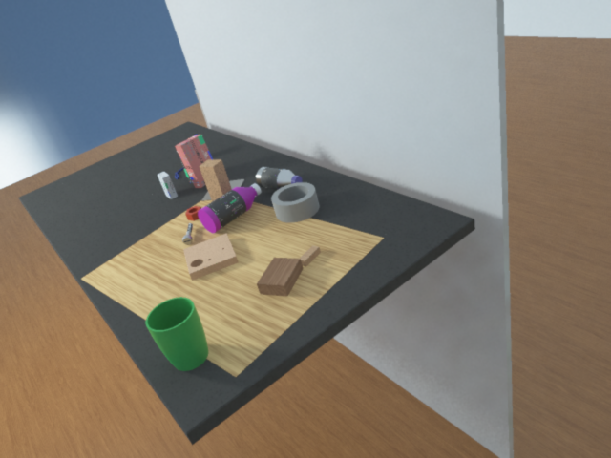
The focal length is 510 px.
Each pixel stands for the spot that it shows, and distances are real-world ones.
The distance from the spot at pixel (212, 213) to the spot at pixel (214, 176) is 0.119 m.
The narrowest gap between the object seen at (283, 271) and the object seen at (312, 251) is 0.008 m.
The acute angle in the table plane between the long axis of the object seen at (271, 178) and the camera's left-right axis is 35°.
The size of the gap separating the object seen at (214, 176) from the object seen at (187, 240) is 0.094 m.
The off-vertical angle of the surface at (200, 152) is 11°.
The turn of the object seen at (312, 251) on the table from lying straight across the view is 53°.
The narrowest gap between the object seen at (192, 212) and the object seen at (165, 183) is 0.147 m.
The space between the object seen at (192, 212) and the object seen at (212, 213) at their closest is 0.056 m.
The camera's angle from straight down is 59°.
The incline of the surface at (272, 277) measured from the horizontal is 0°.
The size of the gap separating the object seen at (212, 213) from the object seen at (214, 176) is 0.014 m.
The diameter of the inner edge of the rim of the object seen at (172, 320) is 0.076 m.
